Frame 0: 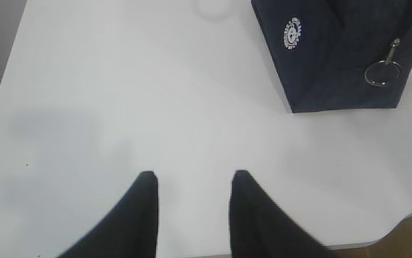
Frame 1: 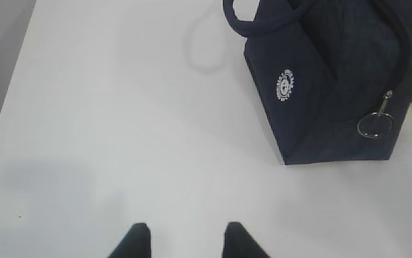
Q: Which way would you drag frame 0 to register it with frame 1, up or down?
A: Down.
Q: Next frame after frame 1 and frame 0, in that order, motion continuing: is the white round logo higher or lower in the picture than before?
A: Higher.
